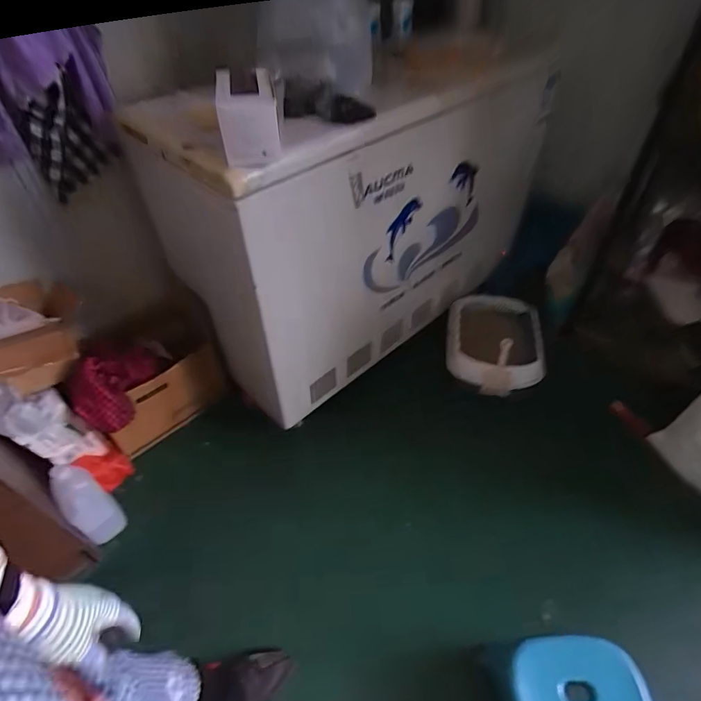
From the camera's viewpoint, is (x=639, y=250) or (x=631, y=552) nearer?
(x=631, y=552)

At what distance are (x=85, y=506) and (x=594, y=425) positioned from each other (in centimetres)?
157.3

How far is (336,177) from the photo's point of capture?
40.06 inches

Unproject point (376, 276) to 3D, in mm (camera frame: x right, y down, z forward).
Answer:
(80, -227, 1359)

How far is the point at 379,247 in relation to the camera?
1295 millimetres

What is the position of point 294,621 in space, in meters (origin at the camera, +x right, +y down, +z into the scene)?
(-0.147, 0.715, 1.166)

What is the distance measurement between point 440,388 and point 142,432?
962 millimetres

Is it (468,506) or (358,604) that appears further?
(468,506)

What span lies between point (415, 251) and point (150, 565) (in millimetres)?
1214

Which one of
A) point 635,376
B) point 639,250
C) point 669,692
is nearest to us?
point 669,692

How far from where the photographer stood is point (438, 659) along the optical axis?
1068 millimetres

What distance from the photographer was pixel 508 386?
147.8 cm

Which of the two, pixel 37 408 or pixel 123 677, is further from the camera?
pixel 37 408

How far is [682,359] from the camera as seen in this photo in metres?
1.466

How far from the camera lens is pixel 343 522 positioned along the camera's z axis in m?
1.322

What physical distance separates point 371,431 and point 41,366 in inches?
38.17

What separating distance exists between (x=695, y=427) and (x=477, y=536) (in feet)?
2.274

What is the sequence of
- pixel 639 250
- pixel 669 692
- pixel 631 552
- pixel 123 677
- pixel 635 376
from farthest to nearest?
1. pixel 635 376
2. pixel 639 250
3. pixel 631 552
4. pixel 669 692
5. pixel 123 677

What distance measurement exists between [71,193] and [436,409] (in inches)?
49.57

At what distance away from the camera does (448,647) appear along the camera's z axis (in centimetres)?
108.1

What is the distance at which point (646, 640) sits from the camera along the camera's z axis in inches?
42.87

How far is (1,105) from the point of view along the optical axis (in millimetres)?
930

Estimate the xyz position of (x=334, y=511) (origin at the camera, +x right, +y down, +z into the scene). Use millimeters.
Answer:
(-47, 490, 1342)
